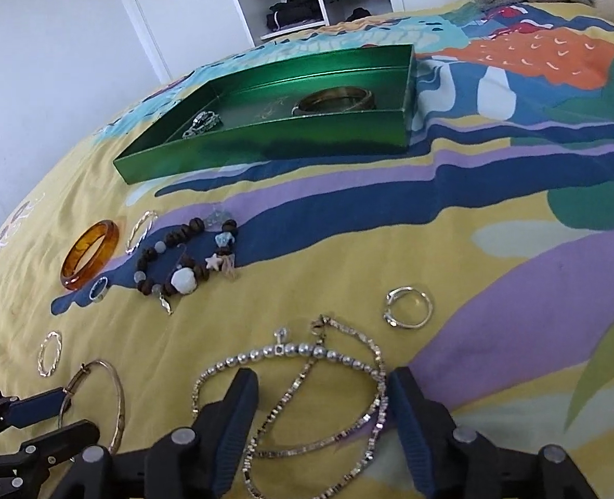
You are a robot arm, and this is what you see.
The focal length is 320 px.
Question: How much distance lies between the point at (x=366, y=279) and the point at (x=552, y=177), point to point? Measure in centimeters.
Answer: 12.3

Question: Find the depth of the point at (x=366, y=279). Measure in centimeters.
Answer: 13.9

Question: Tell me the distance from the viewpoint to the point at (x=552, y=177). Measure in centimeters.
Answer: 13.6

